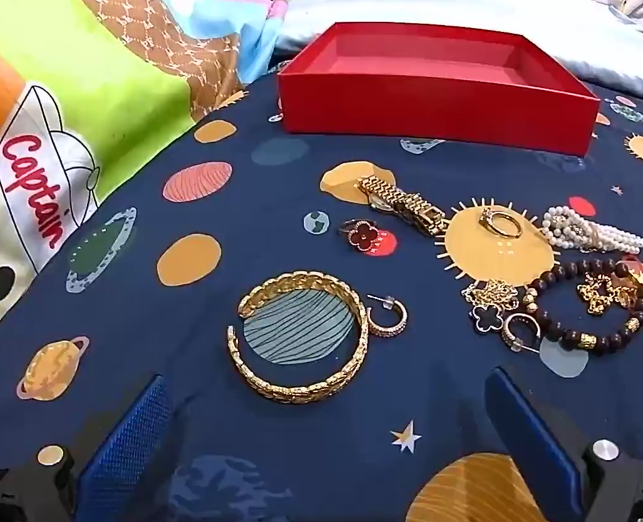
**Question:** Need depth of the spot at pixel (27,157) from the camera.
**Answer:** about 195 millimetres

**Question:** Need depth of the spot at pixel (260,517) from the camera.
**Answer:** about 102 millimetres

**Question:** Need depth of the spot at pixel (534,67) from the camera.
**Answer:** about 331 millimetres

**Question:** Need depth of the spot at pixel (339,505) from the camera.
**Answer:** about 104 millimetres

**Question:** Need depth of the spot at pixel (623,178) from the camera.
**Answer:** about 218 millimetres

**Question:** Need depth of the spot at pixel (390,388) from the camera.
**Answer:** about 134 millimetres

